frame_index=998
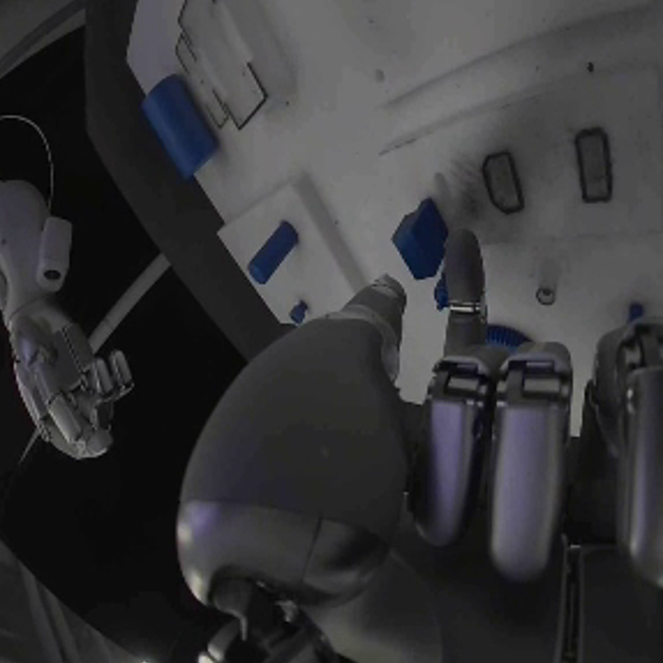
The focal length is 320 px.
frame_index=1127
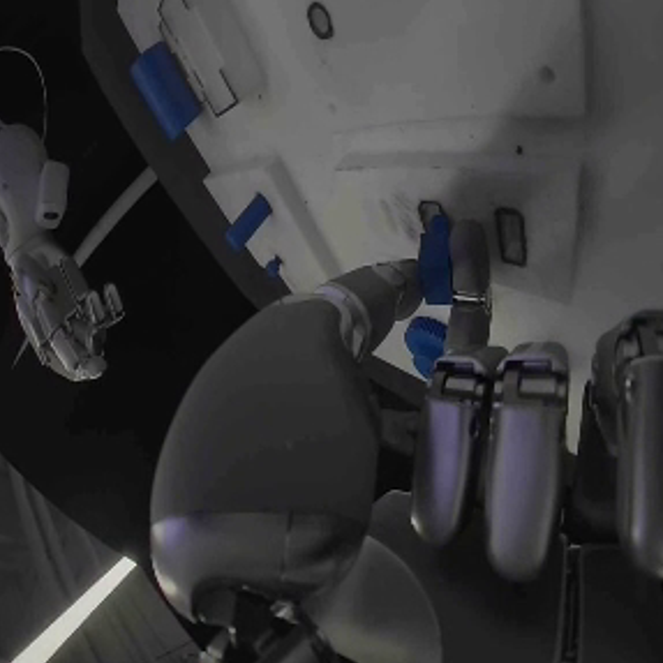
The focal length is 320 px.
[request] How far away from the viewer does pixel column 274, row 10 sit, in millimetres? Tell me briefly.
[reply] 116 millimetres or so.
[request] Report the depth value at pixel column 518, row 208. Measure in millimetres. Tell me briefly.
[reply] 93 millimetres.
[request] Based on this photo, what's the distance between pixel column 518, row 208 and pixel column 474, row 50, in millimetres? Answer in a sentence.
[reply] The distance is about 47 millimetres.
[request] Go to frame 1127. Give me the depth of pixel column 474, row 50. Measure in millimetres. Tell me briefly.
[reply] Looks like 68 millimetres.
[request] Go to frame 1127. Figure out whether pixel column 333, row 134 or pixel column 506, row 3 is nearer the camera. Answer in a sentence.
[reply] The closer one is pixel column 506, row 3.
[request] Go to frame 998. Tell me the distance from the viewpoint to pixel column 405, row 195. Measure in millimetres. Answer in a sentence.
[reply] Its depth is about 144 millimetres.
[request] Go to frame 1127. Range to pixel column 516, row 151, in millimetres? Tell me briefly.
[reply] Somewhere near 87 millimetres.
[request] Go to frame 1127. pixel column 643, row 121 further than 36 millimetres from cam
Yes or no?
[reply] Yes
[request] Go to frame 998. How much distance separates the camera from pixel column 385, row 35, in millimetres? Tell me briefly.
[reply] 99 millimetres, roughly.
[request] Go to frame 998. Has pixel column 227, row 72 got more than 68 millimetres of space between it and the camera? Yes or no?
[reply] Yes
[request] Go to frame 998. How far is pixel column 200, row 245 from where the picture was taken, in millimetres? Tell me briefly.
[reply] Looks like 421 millimetres.
